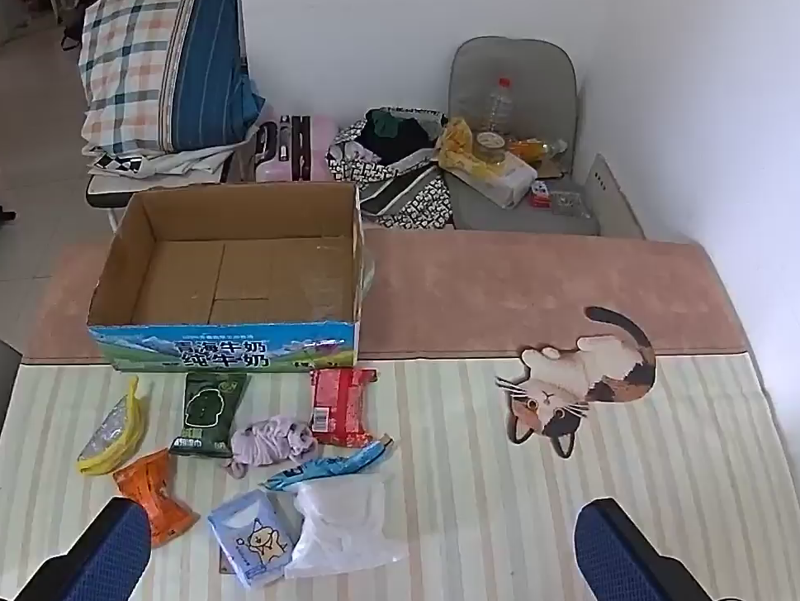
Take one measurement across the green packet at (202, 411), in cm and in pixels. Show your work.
Actual size ≈ 6.5 cm
Opposite edges: (183, 407), (234, 419)
Size in pixels = √((234 - 183)² + (419 - 407)²) = 52 px
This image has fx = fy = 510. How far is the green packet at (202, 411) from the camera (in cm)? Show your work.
Depth = focal length × actual size / size in pixels = 510 × 6.5 / 52 = 63.8 cm
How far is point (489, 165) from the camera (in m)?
1.248
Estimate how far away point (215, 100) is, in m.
1.214
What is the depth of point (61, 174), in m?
2.005
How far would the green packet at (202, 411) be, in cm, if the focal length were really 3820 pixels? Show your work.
Depth = focal length × actual size / size in pixels = 3820 × 6.5 / 52 = 477.5 cm
